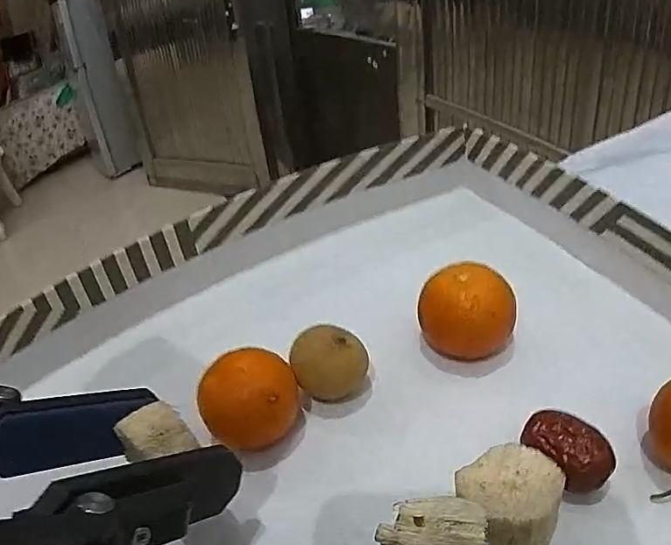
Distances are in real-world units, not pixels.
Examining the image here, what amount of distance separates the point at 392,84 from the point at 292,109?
61.7 centimetres

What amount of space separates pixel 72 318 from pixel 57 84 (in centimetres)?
325.3

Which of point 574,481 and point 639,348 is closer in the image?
point 574,481

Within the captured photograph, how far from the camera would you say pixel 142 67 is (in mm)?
2127

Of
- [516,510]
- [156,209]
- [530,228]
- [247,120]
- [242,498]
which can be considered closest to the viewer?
[516,510]

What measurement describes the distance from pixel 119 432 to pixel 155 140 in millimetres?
2432

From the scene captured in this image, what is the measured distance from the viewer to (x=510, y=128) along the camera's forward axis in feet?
3.016

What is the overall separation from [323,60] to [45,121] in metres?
2.047

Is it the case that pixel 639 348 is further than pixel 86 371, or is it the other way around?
pixel 86 371

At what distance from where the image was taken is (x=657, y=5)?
0.560 m

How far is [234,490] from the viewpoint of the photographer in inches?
5.08

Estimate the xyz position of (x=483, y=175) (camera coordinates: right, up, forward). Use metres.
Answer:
(0.073, 0.052, 0.269)

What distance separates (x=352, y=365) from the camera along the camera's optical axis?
165 millimetres

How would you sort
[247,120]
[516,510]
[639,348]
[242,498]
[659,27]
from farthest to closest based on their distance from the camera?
[247,120] → [659,27] → [639,348] → [242,498] → [516,510]

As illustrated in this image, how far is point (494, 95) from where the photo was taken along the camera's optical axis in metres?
0.917

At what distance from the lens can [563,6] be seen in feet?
2.291

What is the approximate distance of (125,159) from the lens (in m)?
2.654

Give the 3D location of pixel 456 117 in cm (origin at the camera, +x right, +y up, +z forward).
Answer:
(22.7, 31.9, 103.7)

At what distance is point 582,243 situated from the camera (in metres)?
0.220

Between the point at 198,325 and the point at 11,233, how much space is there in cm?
281.4

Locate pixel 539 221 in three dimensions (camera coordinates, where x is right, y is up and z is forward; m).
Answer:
(0.093, 0.027, 0.241)

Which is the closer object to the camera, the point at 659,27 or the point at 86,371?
the point at 86,371

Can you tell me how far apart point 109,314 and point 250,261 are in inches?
2.62
